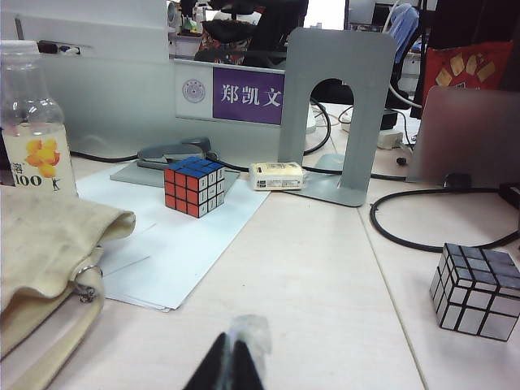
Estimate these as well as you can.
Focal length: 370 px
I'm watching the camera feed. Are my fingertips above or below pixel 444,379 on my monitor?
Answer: above
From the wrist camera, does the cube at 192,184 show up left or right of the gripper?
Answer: left
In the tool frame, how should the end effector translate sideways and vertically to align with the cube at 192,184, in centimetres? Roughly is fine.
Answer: 9 left; 15 down
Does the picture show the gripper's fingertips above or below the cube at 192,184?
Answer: below
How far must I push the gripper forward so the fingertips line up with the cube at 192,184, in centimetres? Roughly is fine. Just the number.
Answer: 34
